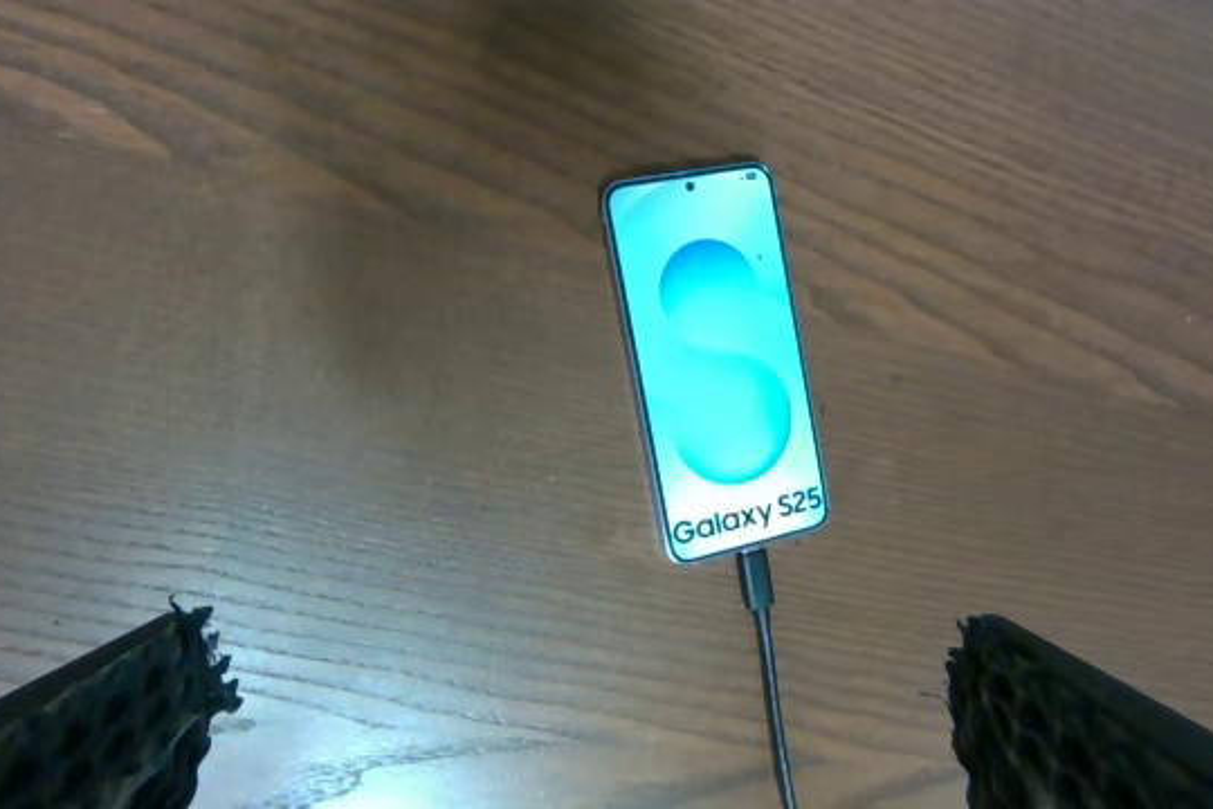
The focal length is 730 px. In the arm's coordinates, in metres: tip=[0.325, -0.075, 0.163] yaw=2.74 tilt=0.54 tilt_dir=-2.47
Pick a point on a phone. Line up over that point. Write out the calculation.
Phone: at (692, 216)
Spot straight below the gripper: (432, 503)
Gap right in the image ≈ 0.094 m
Gap up in the image ≈ 0.107 m
Image right, in the arm's axes = (cos(yaw), sin(yaw)) = (cos(2.74), sin(2.74)) = (-0.920, 0.391)
Image up, in the arm's axes = (-sin(yaw), cos(yaw)) = (-0.391, -0.920)
Move = gap right * image right + gap up * image up = 0.094 * (-0.920, 0.391) + 0.107 * (-0.391, -0.920) = (-0.128, -0.062) m
Goal = tip + move = (0.325, -0.075) + (-0.128, -0.062) = (0.197, -0.137) m
Length of the move = sqrt((-0.128)^2 + (-0.062)^2) = 0.142 m
Lined up before the move (within 0.02 m)? 0.142 >= 0.02, so no
